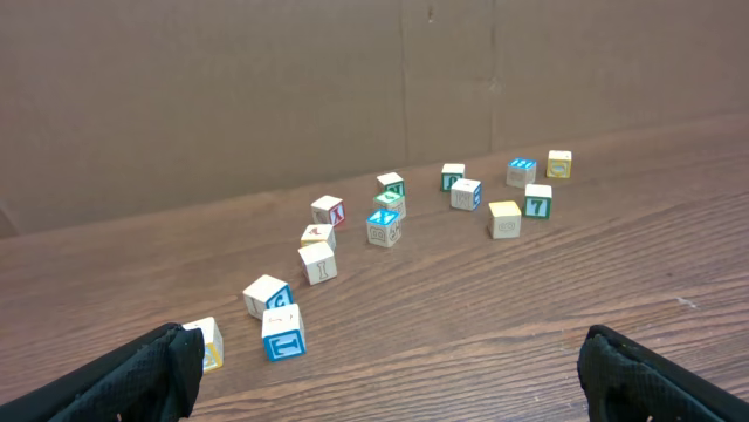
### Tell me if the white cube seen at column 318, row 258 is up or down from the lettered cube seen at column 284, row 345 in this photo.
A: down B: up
B

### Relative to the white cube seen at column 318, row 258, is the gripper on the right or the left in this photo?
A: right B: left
A

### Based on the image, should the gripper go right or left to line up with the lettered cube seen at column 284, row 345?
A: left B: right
A

